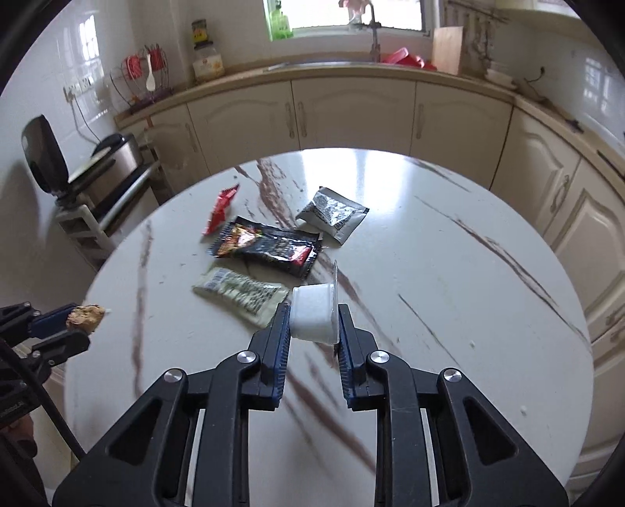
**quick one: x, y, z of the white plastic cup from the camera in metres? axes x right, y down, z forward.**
[0.001, 0.028, 0.100]

